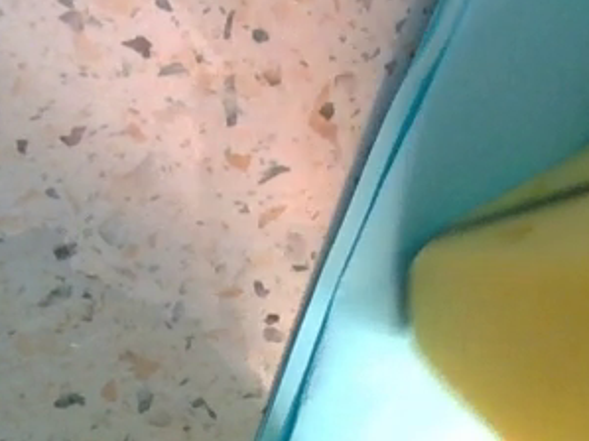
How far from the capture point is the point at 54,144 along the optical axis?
7.3 cm

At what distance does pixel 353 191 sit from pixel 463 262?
0.051ft

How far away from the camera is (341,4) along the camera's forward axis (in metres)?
0.087

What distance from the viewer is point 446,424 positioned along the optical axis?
0.107m

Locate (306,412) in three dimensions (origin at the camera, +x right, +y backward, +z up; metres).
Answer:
(0.001, -0.094, -0.024)

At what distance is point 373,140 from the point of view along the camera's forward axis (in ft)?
0.304

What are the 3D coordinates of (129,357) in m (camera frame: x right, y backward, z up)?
(-0.018, -0.081, -0.015)

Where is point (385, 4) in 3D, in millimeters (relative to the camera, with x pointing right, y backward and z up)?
(11, -90, 25)

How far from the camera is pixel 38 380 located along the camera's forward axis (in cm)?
7.6

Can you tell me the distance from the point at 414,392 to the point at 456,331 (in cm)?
1.7

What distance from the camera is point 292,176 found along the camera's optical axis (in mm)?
88

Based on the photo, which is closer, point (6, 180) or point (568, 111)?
point (6, 180)

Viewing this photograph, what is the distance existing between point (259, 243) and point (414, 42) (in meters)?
0.031

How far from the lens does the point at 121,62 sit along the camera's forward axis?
7.5cm

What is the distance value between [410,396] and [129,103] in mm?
55

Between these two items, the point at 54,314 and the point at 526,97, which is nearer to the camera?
the point at 54,314

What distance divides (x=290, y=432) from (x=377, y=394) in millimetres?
13

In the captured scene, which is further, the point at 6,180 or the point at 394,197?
the point at 394,197

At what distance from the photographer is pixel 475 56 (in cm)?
9.7

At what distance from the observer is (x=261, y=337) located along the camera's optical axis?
8.9 centimetres

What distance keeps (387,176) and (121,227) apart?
3.4 centimetres
